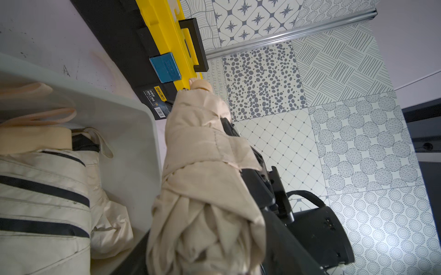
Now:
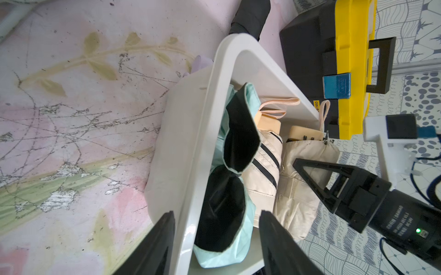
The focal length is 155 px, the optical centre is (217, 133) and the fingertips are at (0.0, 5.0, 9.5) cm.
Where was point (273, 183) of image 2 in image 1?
[73, 232]
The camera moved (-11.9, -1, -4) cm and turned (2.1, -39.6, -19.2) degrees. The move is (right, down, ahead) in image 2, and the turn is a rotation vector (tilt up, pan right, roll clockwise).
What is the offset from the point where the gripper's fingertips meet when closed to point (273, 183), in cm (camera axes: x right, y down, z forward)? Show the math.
In image 1: (73, 232)
Lens distortion: small
With the camera's turn undone = (73, 232) rotated by (-2.1, 39.6, 19.2) degrees = (189, 186)
Parallax in x = 189 - 273 = -84 px
Pixels from centre = 189 - 217 = -28 px
Depth = (focal length · move right - pixels from centre · move ahead) / parallax = (155 · (-11.9) - (-28) · (-4)) / (-84) = (-1844.5 - 112) / (-84) = -1956.5 / (-84) = 23.3 cm
Right of the camera ≈ 8.5 cm
Down from the camera ≈ 7.0 cm
From the fingertips = (right, down, depth) - fingertips = (8.5, 7.0, 23.3) - (0.0, 5.0, 9.5) = (8.5, 2.0, 13.8) cm
Between the fingers? no
